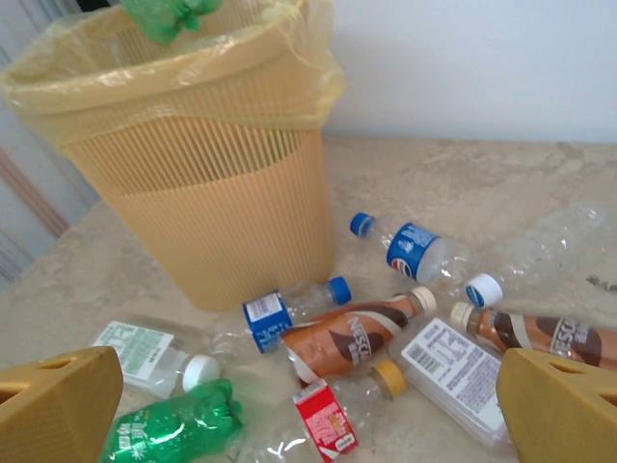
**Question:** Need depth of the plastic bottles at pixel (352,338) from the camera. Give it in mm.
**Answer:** About 351 mm.

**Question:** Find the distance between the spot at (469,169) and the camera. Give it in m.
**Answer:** About 0.569 m.

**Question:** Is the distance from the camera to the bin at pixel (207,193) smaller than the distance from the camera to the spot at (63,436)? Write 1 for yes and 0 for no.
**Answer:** 0

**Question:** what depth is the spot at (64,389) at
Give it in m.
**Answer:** About 0.074 m.

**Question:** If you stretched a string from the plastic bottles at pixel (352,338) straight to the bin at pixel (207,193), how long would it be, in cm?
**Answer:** About 18.4 cm.

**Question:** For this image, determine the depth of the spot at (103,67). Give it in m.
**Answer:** About 0.409 m.

